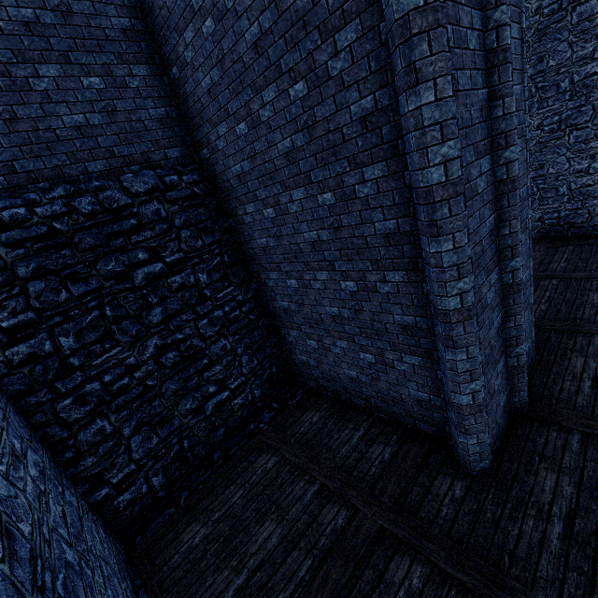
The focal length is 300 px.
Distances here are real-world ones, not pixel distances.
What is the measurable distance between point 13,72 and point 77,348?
14.4ft

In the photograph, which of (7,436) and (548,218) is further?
(548,218)

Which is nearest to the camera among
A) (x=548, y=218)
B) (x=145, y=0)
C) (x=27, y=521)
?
(x=27, y=521)

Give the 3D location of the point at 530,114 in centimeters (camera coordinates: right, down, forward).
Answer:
(840, -670, 1086)

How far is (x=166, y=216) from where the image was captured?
594 cm

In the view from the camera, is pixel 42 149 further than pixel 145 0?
No

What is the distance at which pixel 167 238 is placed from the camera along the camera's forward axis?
234 inches

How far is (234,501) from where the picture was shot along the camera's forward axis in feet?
17.8

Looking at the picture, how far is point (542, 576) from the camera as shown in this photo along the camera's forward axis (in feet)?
11.2

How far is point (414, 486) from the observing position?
4.74 m

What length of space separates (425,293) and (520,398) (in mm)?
2902

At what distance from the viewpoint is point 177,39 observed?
540cm

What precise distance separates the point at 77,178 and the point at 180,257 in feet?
6.95

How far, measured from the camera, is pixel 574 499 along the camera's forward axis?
398cm

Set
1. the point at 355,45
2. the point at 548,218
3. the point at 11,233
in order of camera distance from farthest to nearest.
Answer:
the point at 548,218, the point at 11,233, the point at 355,45

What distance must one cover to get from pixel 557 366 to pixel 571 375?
0.98 ft

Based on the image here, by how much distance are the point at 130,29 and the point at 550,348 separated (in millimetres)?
10675

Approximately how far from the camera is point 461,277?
138 inches

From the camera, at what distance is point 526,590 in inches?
131

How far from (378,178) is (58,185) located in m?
5.25

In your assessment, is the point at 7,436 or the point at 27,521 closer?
the point at 27,521

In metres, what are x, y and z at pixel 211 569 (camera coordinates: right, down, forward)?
(-1.31, 4.07, 4.50)

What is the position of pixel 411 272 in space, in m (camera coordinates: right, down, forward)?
(1.59, -0.38, 4.23)
